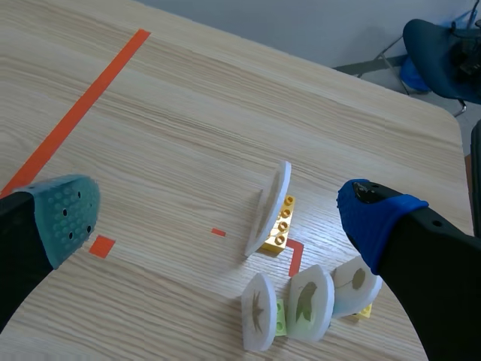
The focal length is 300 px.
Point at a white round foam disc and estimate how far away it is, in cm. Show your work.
Position in the image: (273, 195)
Edge pixels: (251, 253), (286, 161)
Apparent span = sqrt((286 - 251)^2 + (253 - 161)^2) = 98 px
True span ≈ 9.9 cm
Distance from the camera = focal length * true span / apparent span = 300 * 9.9 / 98 = 30.3 cm
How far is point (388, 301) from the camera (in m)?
0.329
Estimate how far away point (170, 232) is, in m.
0.325
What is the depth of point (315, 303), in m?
0.247
